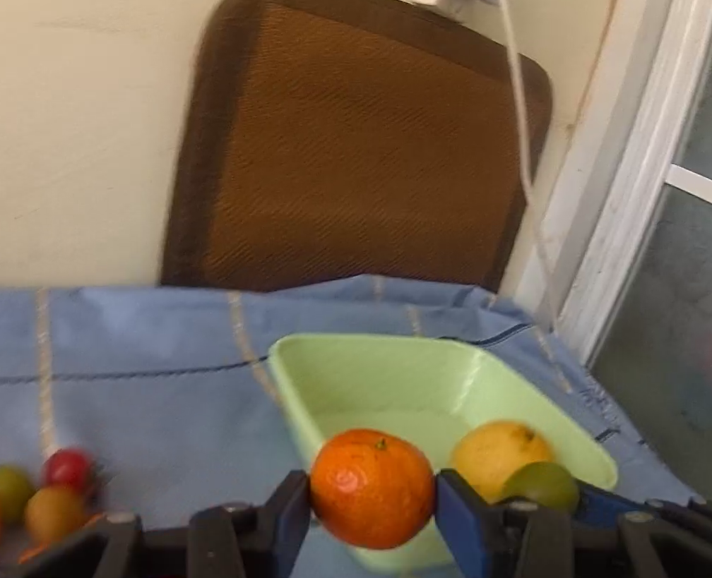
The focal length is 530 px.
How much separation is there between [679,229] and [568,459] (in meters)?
0.333

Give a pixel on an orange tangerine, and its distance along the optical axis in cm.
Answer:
(372,486), 12.9 cm

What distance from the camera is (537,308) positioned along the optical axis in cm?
62.1

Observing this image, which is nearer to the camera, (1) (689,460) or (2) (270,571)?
(2) (270,571)

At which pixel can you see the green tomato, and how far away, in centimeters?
(540, 486), 17.3 centimeters

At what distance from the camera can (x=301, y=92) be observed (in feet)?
1.282

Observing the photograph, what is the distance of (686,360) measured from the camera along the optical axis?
0.474 meters

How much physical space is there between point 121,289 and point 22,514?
9.25 inches

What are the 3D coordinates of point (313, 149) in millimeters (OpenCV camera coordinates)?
(-35, -116, 423)

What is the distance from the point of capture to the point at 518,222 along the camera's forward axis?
0.583 meters

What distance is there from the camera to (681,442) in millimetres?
472

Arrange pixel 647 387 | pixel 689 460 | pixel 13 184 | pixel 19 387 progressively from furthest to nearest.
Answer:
1. pixel 647 387
2. pixel 689 460
3. pixel 13 184
4. pixel 19 387

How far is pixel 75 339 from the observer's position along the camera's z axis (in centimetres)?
35.8

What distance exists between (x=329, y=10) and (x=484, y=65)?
0.541 ft

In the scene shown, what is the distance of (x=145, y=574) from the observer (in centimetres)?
8.0

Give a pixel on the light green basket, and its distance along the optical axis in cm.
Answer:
(388, 373), 36.0 cm

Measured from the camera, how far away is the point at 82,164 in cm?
35.4

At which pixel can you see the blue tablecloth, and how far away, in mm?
(120, 384), 323 mm

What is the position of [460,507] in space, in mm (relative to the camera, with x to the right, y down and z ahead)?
(24, 51, 114)

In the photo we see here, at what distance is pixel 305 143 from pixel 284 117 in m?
0.030

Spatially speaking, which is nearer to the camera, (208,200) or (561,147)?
(208,200)
